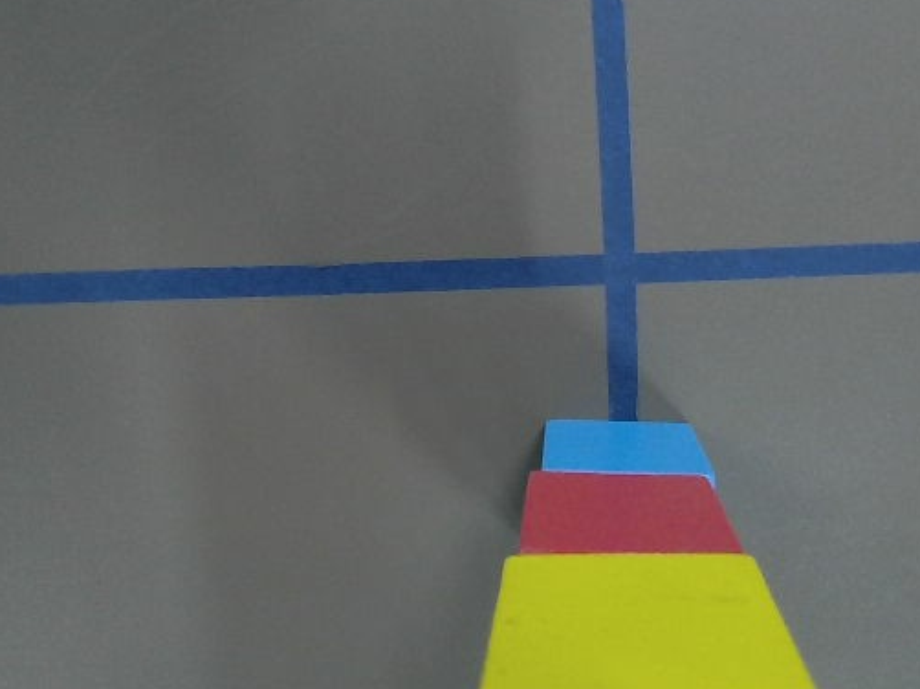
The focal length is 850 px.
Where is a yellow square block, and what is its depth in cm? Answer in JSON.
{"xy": [609, 644], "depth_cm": 14.5}
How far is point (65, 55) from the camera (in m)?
0.26
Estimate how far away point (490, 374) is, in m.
0.28
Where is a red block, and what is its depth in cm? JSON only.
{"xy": [576, 514], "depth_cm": 21.0}
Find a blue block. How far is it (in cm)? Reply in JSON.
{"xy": [581, 446], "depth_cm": 25.5}
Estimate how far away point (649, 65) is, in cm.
26.5
